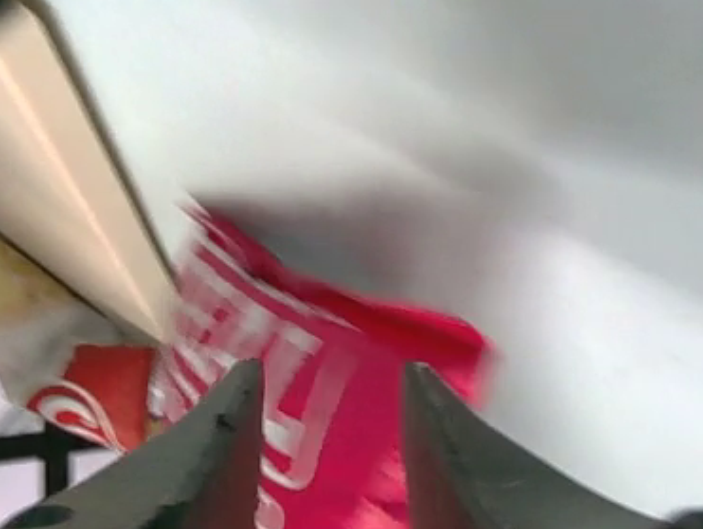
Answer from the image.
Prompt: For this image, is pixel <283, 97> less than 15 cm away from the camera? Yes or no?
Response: No

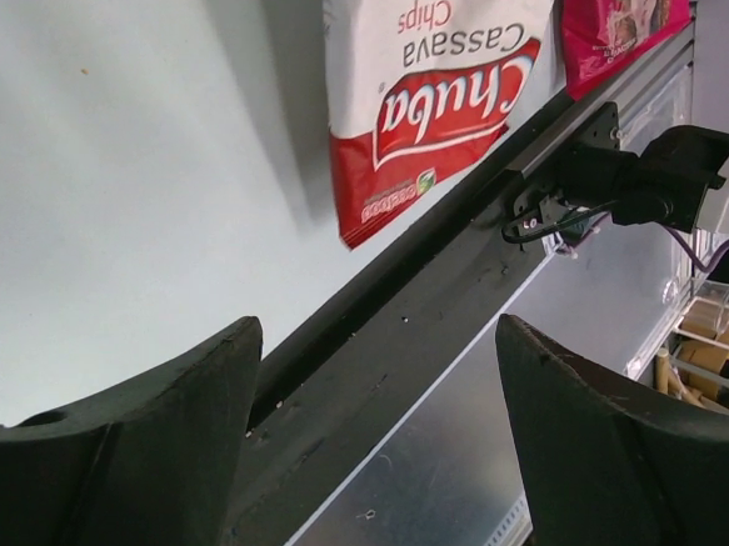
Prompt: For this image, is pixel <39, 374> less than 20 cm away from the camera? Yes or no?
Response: No

